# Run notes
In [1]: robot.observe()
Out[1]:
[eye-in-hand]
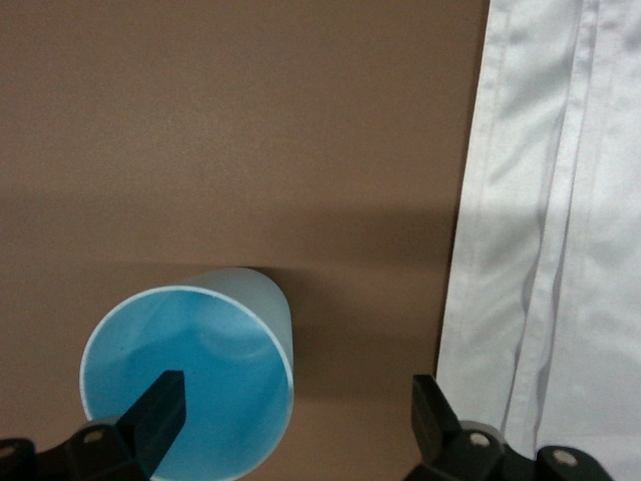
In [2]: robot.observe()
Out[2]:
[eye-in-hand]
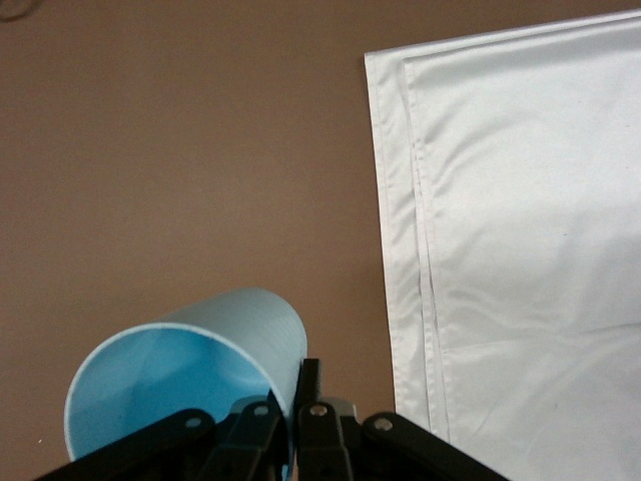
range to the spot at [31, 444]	56.0 cm
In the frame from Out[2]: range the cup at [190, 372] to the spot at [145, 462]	9.6 cm
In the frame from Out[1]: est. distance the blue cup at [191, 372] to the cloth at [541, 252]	19.4 cm
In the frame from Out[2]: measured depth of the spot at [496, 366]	48.2 cm
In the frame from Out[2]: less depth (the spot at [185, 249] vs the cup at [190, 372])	the cup at [190, 372]
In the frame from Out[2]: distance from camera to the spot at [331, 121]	48.2 cm
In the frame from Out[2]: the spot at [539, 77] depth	45.0 cm
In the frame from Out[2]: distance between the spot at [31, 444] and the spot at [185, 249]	37.5 cm
